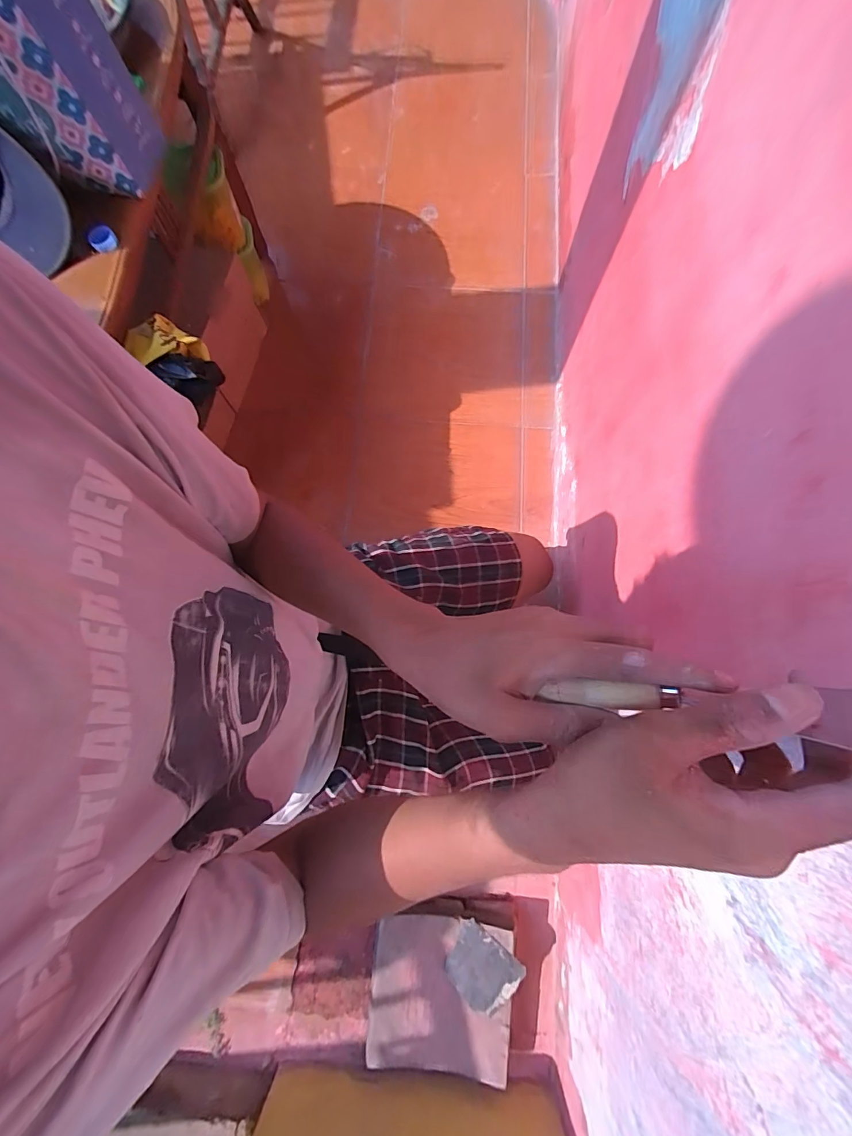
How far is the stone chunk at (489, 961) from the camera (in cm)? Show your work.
Edges: (450, 941), (510, 999)
Physical span ≈ 14.2 cm
Span in the image = √((510 − 450)² + (999 − 941)²) = 83 px
Focal length ≈ 440 px
Distance from the camera = focal length × physical span ÷ span in the image = 440 × 14.2 ÷ 83 = 75.3 cm
